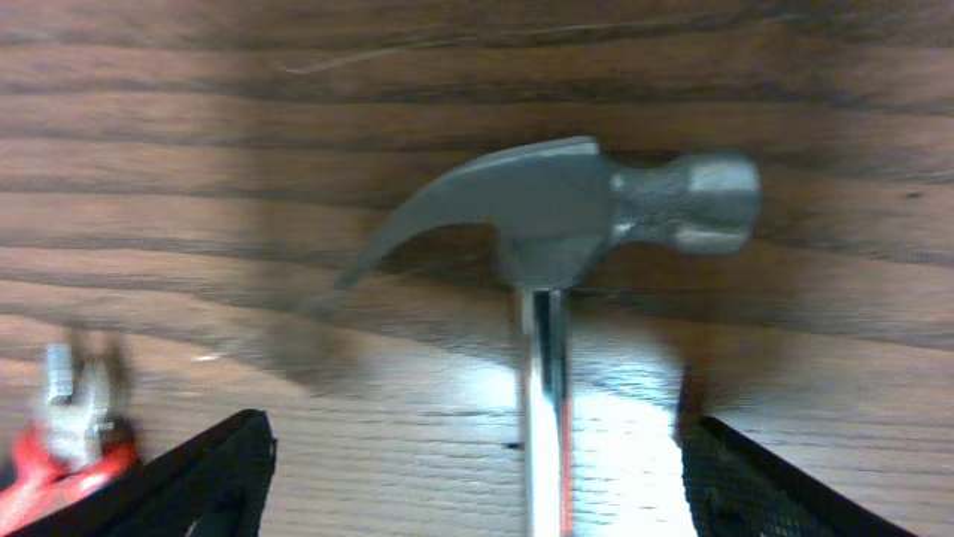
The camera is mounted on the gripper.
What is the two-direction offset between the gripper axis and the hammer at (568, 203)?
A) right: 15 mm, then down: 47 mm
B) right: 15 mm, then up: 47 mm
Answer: B)
